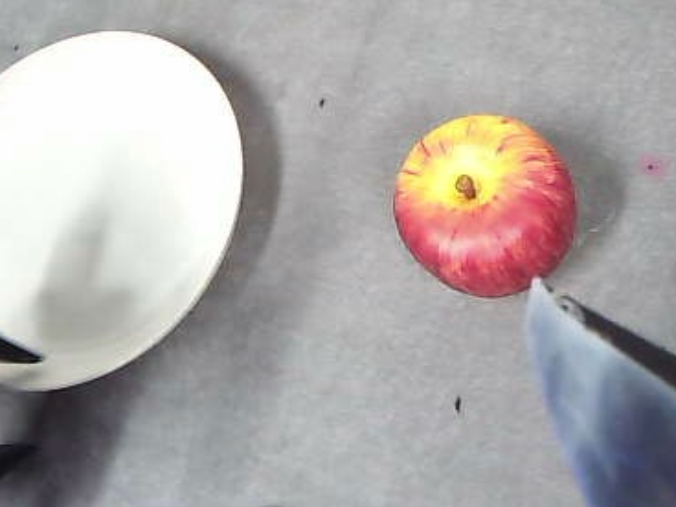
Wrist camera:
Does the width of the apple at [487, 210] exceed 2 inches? yes
